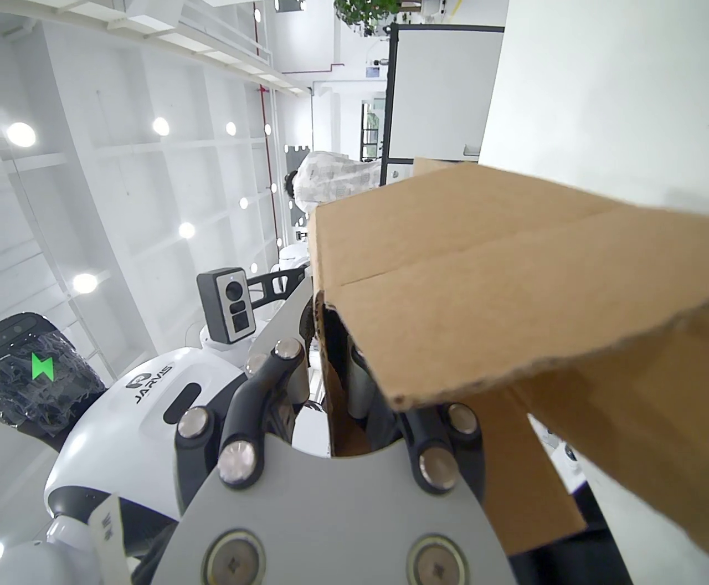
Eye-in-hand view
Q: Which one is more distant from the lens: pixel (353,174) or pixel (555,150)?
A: Pixel (353,174) is the more distant one.
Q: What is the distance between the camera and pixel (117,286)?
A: That's 3897 mm.
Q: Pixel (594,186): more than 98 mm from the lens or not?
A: yep
